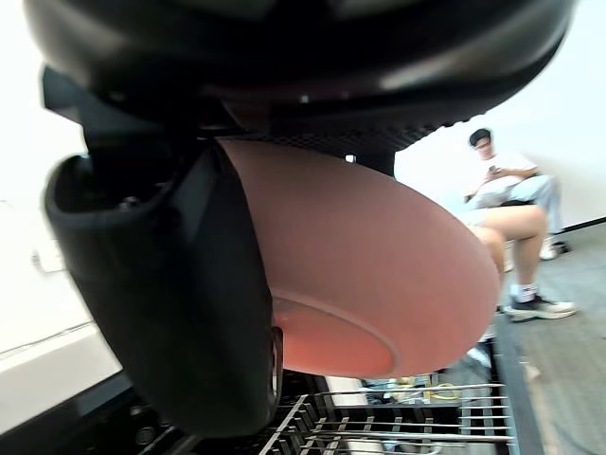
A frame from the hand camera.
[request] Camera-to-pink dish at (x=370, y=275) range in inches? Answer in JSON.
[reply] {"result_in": 3.2}
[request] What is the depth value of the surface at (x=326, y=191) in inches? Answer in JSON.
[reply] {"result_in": 3.1}
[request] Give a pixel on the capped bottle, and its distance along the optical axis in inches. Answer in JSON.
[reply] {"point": null, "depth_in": null}
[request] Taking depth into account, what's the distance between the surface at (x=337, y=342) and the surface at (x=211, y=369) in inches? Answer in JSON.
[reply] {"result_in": 3.0}
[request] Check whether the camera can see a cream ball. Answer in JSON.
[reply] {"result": false}
